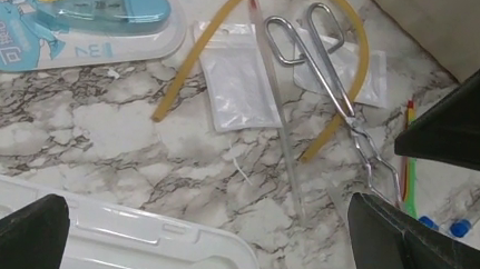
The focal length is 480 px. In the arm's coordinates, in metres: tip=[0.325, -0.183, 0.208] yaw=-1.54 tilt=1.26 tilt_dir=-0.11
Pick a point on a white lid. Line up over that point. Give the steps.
White lid: pixel (168, 267)
Where the gripper would land: (104, 266)
Offset right in the picture ≈ 0.042 m
Offset up in the picture ≈ 0.002 m
Picture right, in the arm's axes = (cos(yaw), sin(yaw)) = (cos(-1.54), sin(-1.54)) = (0.031, -1.000)
Picture up, in the arm's axes = (-sin(yaw), cos(yaw)) = (1.000, 0.031)
Move = offset right × picture right + offset up × picture up = 0.042 × (0.031, -1.000) + 0.002 × (1.000, 0.031) = (0.003, -0.042) m
Target = tip + move = (0.325, -0.183) + (0.003, -0.042) = (0.328, -0.225) m
Length of the move = √(0.003² + (-0.042)²) = 0.042 m
Lined up before moving (within 0.02 m)? 0.042 ≥ 0.02, so no
